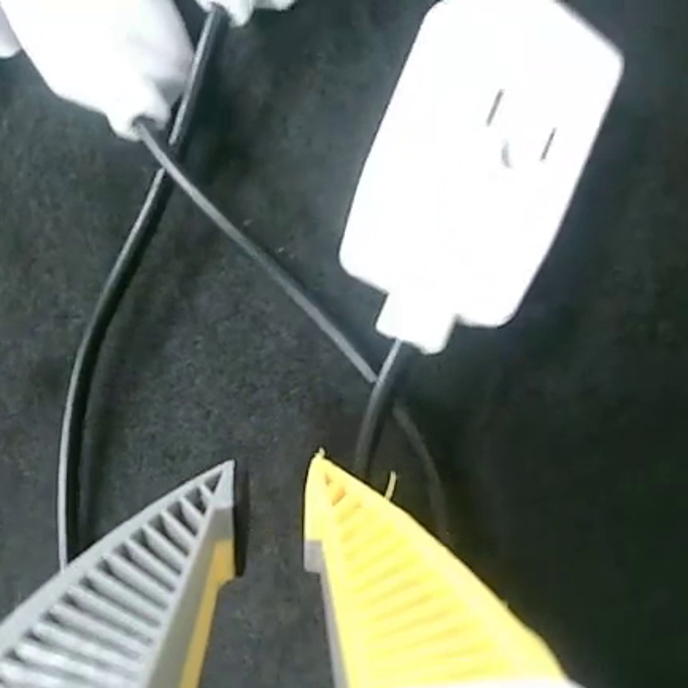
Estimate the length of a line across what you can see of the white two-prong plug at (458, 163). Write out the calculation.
True size ≈ 3.3 cm
Edges: (380, 131), (566, 207)
Apparent size = √((566 − 380)² + (207 − 131)²) = 201 px
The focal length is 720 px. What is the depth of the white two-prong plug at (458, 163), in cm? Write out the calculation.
Depth = focal length × true size / apparent size = 720 × 3.3 / 201 = 11.8 cm
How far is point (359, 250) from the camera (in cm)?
12.5
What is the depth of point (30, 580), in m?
0.160
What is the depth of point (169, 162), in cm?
13.8
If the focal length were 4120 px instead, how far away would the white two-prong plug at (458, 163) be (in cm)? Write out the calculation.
Depth = focal length × true size / apparent size = 4120 × 3.3 / 201 = 67.6 cm
